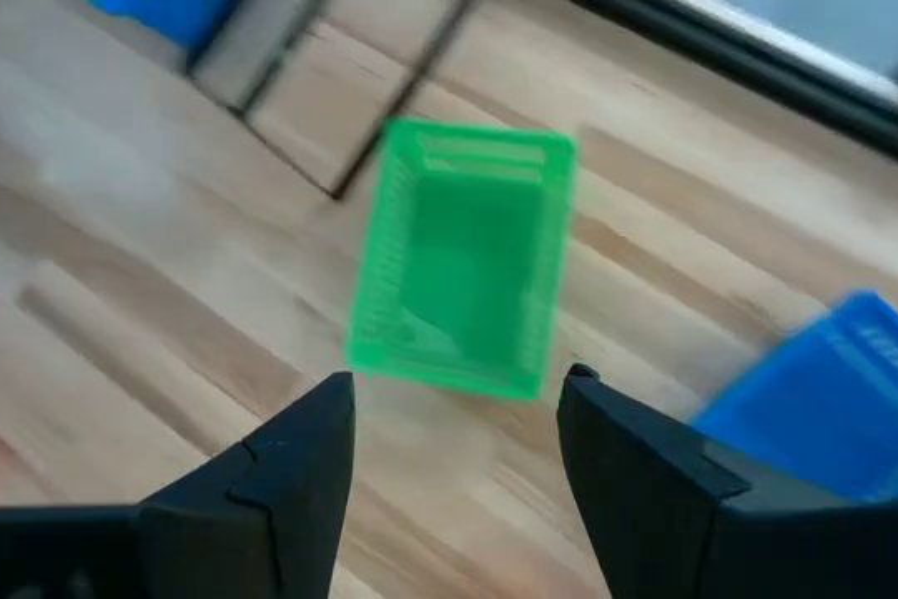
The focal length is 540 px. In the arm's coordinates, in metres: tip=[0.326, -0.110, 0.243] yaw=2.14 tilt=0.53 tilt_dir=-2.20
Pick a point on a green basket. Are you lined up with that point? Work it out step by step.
Green basket: at (459, 277)
Going straight down, the gripper lands at: (505, 378)
Error right in the image ~ -0.031 m
Error up in the image ~ 0.067 m
Image right, in the arm's axes = (cos(yaw), sin(yaw)) = (cos(2.14), sin(2.14)) = (-0.539, 0.842)
Image up, in the arm's axes = (-sin(yaw), cos(yaw)) = (-0.842, -0.539)
Move = error right * image right + error up * image up = -0.031 * (-0.539, 0.842) + 0.067 * (-0.842, -0.539) = (-0.040, -0.062) m
Goal = tip + move = (0.326, -0.110) + (-0.040, -0.062) = (0.286, -0.172) m
Distance to move = sqrt((-0.040)**2 + (-0.062)**2) = 0.074 m
Lined up (within 0.02 m)? 0.074 >= 0.02, so no
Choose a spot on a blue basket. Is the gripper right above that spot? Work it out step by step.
Blue basket: at (825, 413)
Going straight down, the gripper lands at: (505, 378)
Error right in the image ~ 0.189 m
Error up in the image ~ -0.022 m
Image right, in the arm's axes = (cos(yaw), sin(yaw)) = (cos(2.14), sin(2.14)) = (-0.539, 0.842)
Image up, in the arm's axes = (-sin(yaw), cos(yaw)) = (-0.842, -0.539)
Move = error right * image right + error up * image up = 0.189 * (-0.539, 0.842) + (-0.022) * (-0.842, -0.539) = (-0.083, 0.171) m
Goal = tip + move = (0.326, -0.110) + (-0.083, 0.171) = (0.243, 0.061) m
Distance to move = sqrt((-0.083)**2 + 0.171**2) = 0.190 m
Lined up (within 0.02 m)? 0.190 >= 0.02, so no
